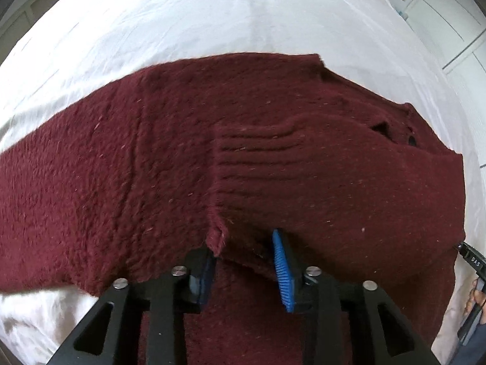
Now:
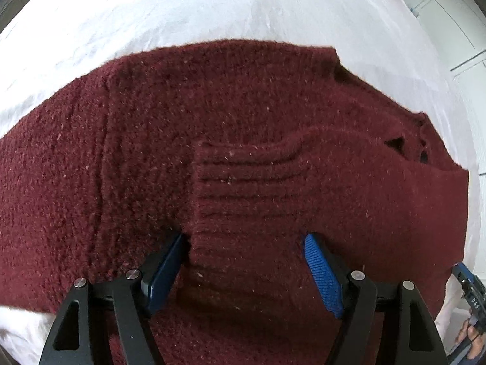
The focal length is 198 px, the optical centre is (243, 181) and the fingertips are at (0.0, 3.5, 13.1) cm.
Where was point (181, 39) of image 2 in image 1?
[196, 53]
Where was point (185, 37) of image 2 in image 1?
[200, 52]
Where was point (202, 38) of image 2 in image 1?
[213, 52]
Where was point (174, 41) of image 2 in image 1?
[191, 54]
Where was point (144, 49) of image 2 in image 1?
[168, 61]
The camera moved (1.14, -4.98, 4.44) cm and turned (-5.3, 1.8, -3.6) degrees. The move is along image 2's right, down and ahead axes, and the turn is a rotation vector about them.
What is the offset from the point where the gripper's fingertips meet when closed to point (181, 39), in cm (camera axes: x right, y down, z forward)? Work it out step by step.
Match in image 1: (196, 53)
Lens distortion: too large to triangulate
Depth ≈ 21.6 cm
Right of the camera ≈ -8.8 cm
Down from the camera ≈ -19.9 cm
From the fingertips = (right, down, depth) − fingertips = (-8.8, -19.9, 21.6) − (0.0, 3.5, 13.1) = (-8.8, -23.4, 8.5) cm
Is that point where the fingertips would close? no
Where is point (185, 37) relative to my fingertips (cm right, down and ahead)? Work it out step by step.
Match in image 1: (200, 52)
Lens distortion: too large to triangulate
Depth ≈ 21.8 cm
Right of the camera ≈ -8.2 cm
Down from the camera ≈ -20.3 cm
From the fingertips = (right, down, depth) − fingertips = (-8.2, -20.3, 21.8) − (0.0, 3.5, 13.1) = (-8.2, -23.8, 8.7) cm
Is that point where the fingertips would close? no
